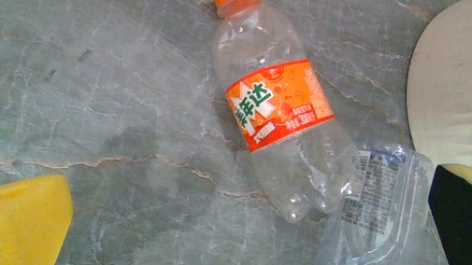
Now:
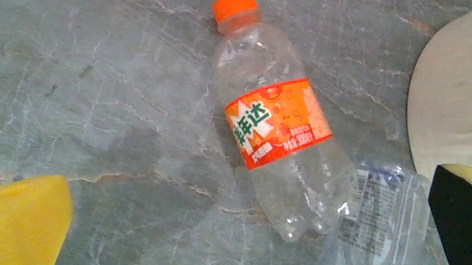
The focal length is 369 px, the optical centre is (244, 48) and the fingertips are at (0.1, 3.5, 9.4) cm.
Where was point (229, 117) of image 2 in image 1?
[230, 99]
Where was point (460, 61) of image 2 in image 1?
[459, 42]
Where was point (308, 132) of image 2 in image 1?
[311, 111]
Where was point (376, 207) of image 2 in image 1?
[378, 186]
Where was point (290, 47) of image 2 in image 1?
[290, 28]
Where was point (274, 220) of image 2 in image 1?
[276, 202]
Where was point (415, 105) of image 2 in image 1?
[414, 89]
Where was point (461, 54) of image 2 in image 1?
[460, 36]
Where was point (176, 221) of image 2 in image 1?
[178, 205]
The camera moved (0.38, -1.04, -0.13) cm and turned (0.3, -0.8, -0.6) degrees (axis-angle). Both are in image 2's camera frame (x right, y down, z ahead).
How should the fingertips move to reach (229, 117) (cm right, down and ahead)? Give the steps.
Match in image 1: (230, 99)
Lens distortion: small
With the camera's turn undone = (230, 99) rotated by (-0.3, 0.8, 0.6) degrees = (235, 101)
Shift in y = 101 - 117 = -16 px
Pixels from centre = 101 - 48 = 53 px
Depth = (focal length * move down - pixels from centre * move ahead) / shift = (369 * (-1.04) - 53 * (-0.13)) / (-16) = (-383.76 - (-6.89)) / (-16) = -376.87 / (-16) = 23.6 cm
Right of the camera = (x - centre x) * depth / focal length = (229 - 244) * 23.6 / 369 = -1.0 cm
Down from the camera = (y - centre y) * depth / focal length = (117 - 48) * 23.6 / 369 = 4.4 cm
From the fingertips = (right, down, depth) - fingertips = (-1.0, 4.4, 23.6) - (0.1, 3.5, 9.4) = (-1.1, 0.9, 14.2) cm
Would closing now pinch that exact spot? no
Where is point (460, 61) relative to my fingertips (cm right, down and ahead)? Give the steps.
Match in image 1: (459, 42)
Lens distortion: small
With the camera's turn undone = (459, 42) rotated by (-0.3, 0.8, 0.6) degrees = (466, 46)
Shift in y = 46 - 61 = -15 px
Pixels from centre = 46 - 48 = -2 px
Depth = (focal length * move down - pixels from centre * move ahead) / shift = (369 * (-1.04) - (-2) * (-0.13)) / (-15) = (-383.76 - 0.26) / (-15) = -384.02 / (-15) = 25.6 cm
Right of the camera: about 15.2 cm
Down from the camera: about 0.9 cm
From the fingertips = (right, down, depth) - fingertips = (15.2, 0.9, 25.6) - (0.1, 3.5, 9.4) = (15.1, -2.6, 16.2) cm
Would closing now pinch that exact spot? no
